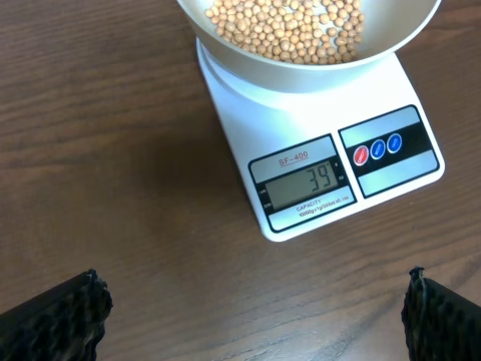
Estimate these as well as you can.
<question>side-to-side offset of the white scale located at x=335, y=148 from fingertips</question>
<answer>right: 5.7 cm</answer>
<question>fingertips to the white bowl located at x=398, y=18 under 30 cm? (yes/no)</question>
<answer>yes</answer>
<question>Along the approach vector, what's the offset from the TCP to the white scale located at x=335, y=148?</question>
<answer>around 15.9 cm</answer>
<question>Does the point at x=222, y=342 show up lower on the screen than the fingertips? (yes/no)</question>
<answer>yes</answer>
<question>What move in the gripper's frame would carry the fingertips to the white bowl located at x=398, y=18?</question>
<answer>right: 9.3 cm, up: 7.5 cm, forward: 16.9 cm</answer>
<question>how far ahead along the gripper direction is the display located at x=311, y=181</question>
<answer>around 14.5 cm</answer>
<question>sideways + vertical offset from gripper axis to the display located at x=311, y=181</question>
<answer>right: 3.9 cm, down: 3.3 cm</answer>
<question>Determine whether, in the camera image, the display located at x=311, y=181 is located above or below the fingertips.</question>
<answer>above</answer>
